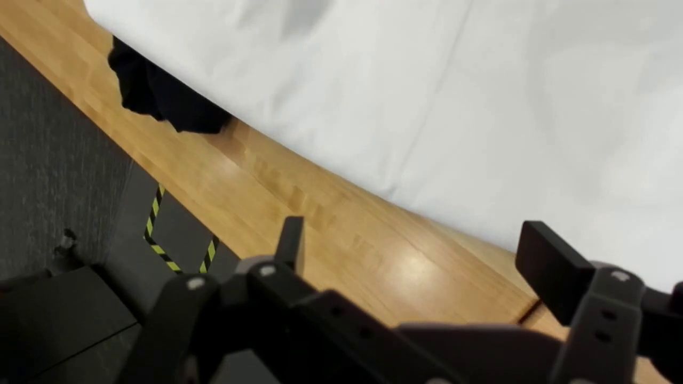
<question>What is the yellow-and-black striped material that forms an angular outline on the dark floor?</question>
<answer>Striped marking tape</answer>
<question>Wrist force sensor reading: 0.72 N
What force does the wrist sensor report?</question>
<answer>The wrist sensor reports a force of 0.72 N.</answer>
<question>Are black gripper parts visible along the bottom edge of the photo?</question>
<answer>Yes</answer>
<question>Does point column 70, row 300 appear deeper in the image than point column 233, row 177? Reply YES or NO.</question>
<answer>YES</answer>
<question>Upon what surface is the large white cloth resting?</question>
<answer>A wooden tabletop</answer>
<question>distance camera the white cloth @ column 426, row 106
I need it in mm. Digits only.</question>
<answer>308</answer>
<question>How far is point column 172, row 223 from where the picture was taken in mm? Digits only.</question>
<answer>1842</answer>
<question>What's the distance from my viewpoint to point column 37, row 264 in mm? Digits only.</question>
<answer>2622</answer>
